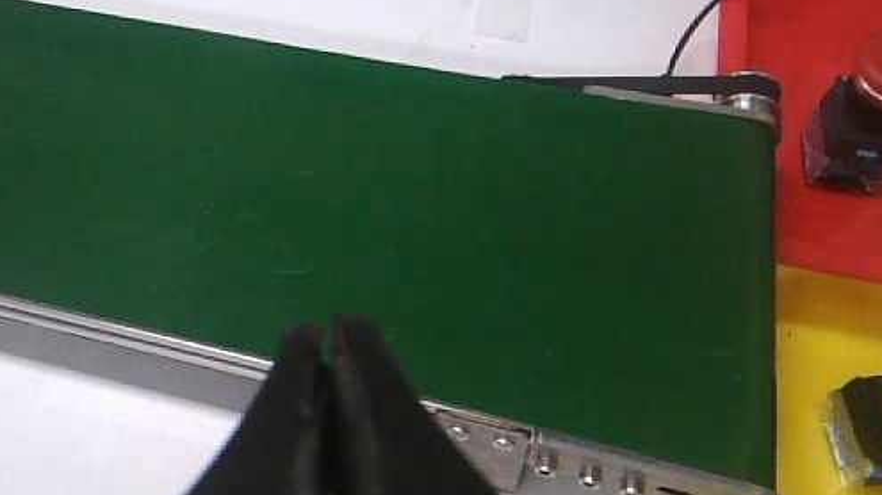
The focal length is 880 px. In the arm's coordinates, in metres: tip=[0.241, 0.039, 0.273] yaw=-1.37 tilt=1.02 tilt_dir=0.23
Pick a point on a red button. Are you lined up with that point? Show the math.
Red button: pixel (875, 56)
Spot straight below the gripper: below the picture
Gap right in the picture ≈ 0.216 m
Gap up in the picture ≈ 0.207 m
Picture right, in the arm's axes = (cos(yaw), sin(yaw)) = (cos(-1.37), sin(-1.37)) = (0.199, -0.980)
Picture up, in the arm's axes = (-sin(yaw), cos(yaw)) = (0.980, 0.199)
Move = gap right × picture right + gap up × picture up = 0.216 × (0.199, -0.980) + 0.207 × (0.980, 0.199) = (0.246, -0.170) m
Target = tip + move = (0.241, 0.039) + (0.246, -0.170) = (0.487, -0.131) m
Length of the move = √(0.246² + (-0.170)²) = 0.299 m
Lined up (within 0.02 m)? 0.299 ≥ 0.02, so no
